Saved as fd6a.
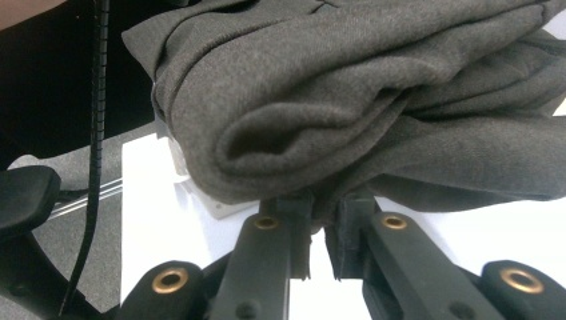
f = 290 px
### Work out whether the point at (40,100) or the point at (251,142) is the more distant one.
the point at (40,100)

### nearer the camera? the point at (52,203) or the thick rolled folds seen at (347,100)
the thick rolled folds seen at (347,100)

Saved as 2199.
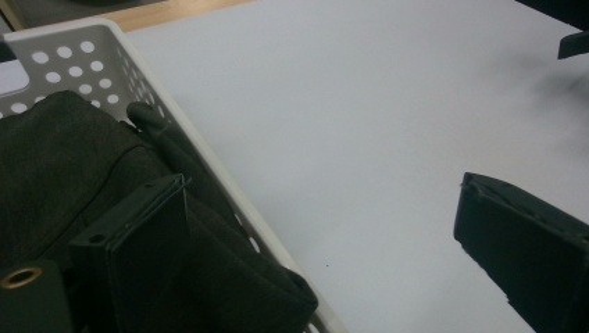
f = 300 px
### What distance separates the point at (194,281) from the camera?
10 centimetres

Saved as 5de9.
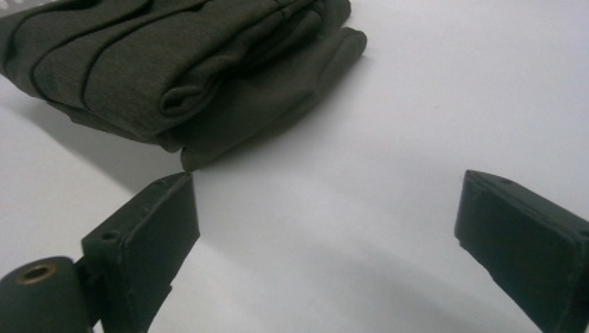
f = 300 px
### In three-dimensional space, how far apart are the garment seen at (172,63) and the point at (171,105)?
2 centimetres

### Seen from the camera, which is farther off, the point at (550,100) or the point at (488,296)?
the point at (550,100)

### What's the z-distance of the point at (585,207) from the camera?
14 centimetres

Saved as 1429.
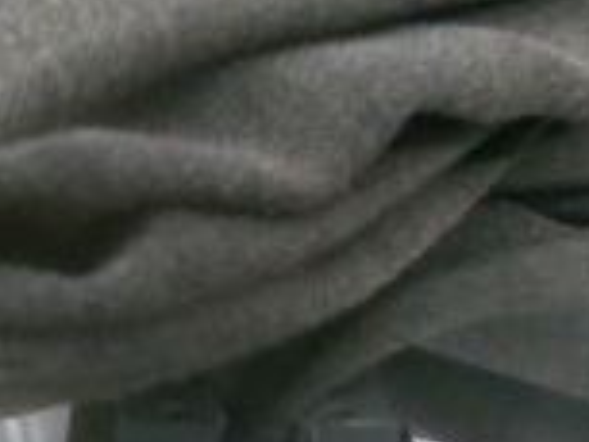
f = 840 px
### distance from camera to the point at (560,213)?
9 centimetres

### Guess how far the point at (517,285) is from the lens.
8 centimetres

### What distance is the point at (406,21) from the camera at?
7 centimetres

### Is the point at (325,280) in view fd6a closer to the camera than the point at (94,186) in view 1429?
no

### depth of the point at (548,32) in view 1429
7 centimetres

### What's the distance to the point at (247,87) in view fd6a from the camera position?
6 centimetres

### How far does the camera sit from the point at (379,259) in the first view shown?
7 centimetres

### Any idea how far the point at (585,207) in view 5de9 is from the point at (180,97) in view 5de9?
19 centimetres

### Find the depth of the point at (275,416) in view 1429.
8 centimetres

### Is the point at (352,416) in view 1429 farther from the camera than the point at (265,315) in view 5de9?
no

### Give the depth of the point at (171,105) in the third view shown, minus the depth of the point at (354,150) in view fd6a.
6 centimetres

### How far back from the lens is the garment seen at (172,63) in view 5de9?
13 centimetres

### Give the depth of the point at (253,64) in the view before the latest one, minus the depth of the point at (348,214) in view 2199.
-6 centimetres

